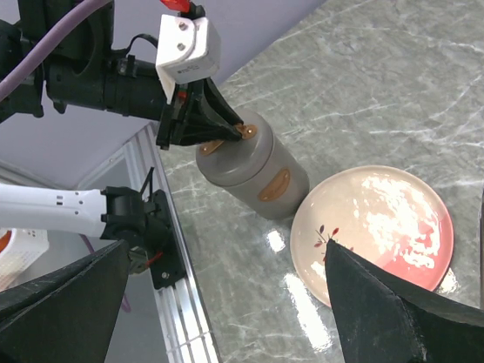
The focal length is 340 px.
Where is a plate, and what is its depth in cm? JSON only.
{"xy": [379, 211], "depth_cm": 46.9}
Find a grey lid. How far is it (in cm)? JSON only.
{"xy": [235, 161], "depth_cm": 42.5}
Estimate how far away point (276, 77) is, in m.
0.66
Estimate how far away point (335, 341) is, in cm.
44.6
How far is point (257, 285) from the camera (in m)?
0.53
